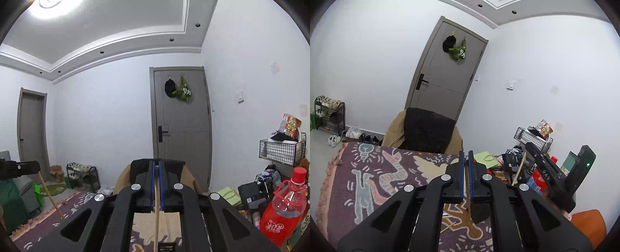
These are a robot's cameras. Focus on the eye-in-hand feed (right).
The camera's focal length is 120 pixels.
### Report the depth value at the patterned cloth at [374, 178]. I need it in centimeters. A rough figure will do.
About 30 centimeters.

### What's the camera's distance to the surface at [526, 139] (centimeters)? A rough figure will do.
About 75 centimeters.

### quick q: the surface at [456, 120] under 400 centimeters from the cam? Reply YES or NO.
YES.

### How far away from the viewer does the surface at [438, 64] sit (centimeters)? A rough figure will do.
About 151 centimeters.

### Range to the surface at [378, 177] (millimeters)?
About 320 millimeters.

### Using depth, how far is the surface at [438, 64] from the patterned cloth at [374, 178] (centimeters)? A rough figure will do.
About 160 centimeters.

